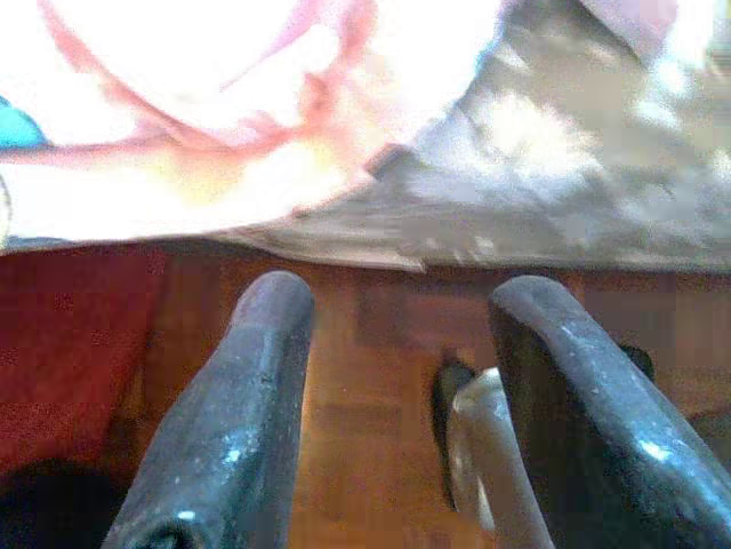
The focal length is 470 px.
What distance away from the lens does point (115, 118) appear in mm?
217

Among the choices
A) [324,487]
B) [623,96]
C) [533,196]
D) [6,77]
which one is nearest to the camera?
[6,77]

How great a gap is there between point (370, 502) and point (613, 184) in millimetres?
562

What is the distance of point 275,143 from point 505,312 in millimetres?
167

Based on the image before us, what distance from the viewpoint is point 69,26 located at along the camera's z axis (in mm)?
204

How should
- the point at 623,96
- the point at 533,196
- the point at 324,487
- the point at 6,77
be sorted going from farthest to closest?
the point at 324,487 → the point at 533,196 → the point at 623,96 → the point at 6,77

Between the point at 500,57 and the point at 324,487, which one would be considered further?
the point at 324,487

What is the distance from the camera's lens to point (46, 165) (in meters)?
0.22

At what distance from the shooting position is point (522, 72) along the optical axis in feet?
0.75

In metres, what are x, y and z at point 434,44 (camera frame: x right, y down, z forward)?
(0.025, -0.091, 0.183)

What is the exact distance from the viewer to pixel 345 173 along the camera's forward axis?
8.87 inches

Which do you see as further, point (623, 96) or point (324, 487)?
point (324, 487)

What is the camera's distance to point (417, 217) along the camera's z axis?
0.32 meters

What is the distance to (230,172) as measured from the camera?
231mm

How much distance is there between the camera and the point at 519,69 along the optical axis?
8.92 inches

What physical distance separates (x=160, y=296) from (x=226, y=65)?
1.828ft

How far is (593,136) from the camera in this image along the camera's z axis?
0.811 feet

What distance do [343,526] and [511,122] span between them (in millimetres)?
616

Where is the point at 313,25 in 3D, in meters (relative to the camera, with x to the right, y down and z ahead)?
(-0.026, -0.110, 0.205)

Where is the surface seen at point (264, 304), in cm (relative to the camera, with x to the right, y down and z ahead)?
(-1.9, 0.5, 8.1)

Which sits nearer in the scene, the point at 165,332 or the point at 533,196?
the point at 533,196

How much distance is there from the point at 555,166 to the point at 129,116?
221 mm

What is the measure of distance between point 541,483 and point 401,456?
0.62 metres
